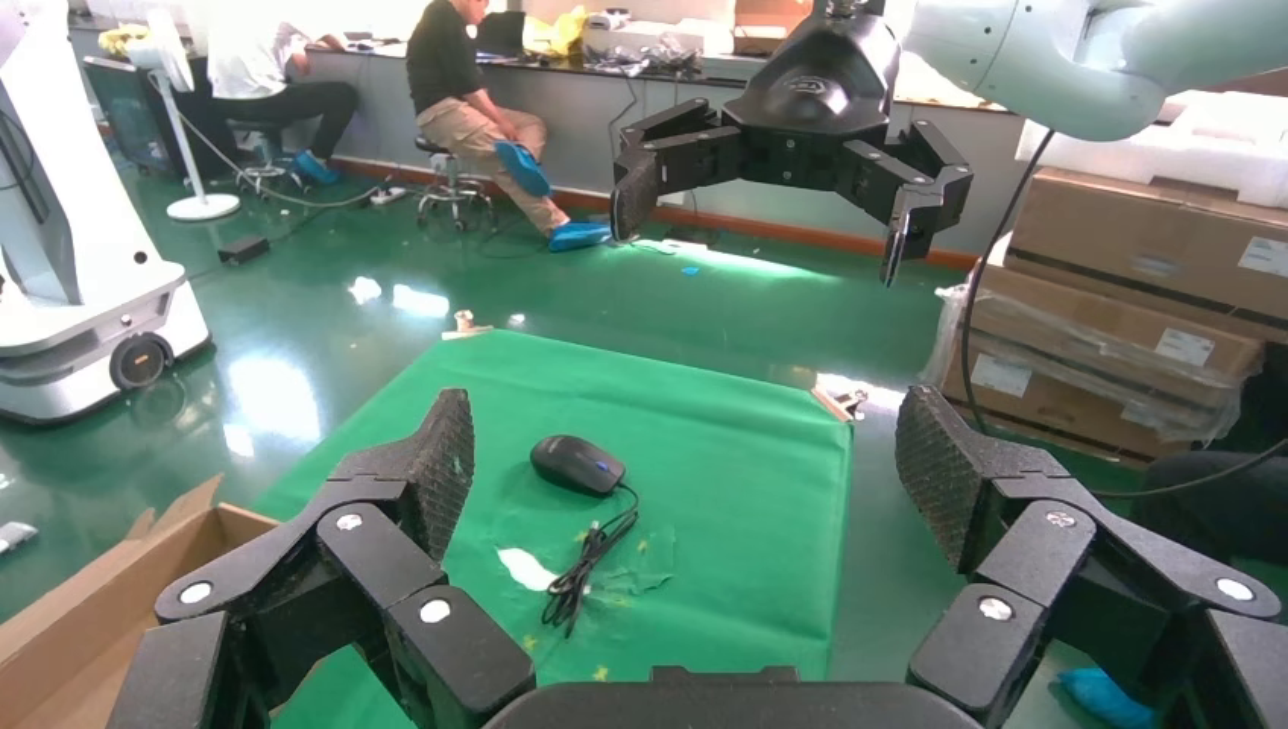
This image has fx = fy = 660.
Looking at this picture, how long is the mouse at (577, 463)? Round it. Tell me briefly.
I'd put the mouse at (577, 463) at 10 cm.

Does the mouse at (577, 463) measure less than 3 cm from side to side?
No

